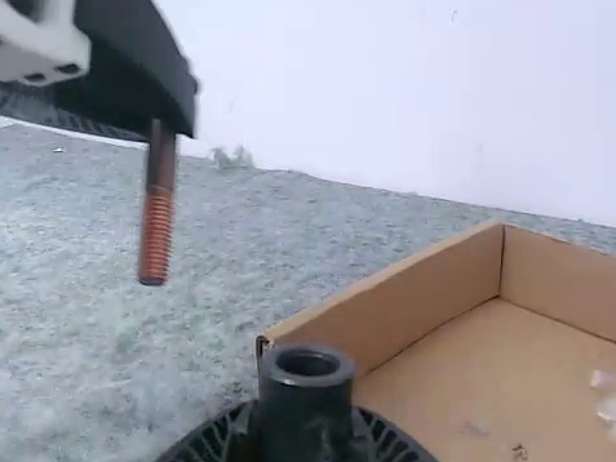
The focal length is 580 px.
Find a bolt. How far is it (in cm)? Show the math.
Pixel: (155, 192)
Edge pixels: (151, 285), (165, 125)
Size in the image = sqrt((165 - 151)**2 + (285 - 125)**2) = 161 px
Physical size ~ 4.7 cm
Distance = focal length * physical size / size in the image = 580 * 4.7 / 161 = 16.9 cm
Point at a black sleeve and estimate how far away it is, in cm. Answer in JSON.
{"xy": [301, 432], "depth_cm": 10.4}
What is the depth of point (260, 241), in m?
0.367
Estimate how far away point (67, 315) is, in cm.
28.4
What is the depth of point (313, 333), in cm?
19.6
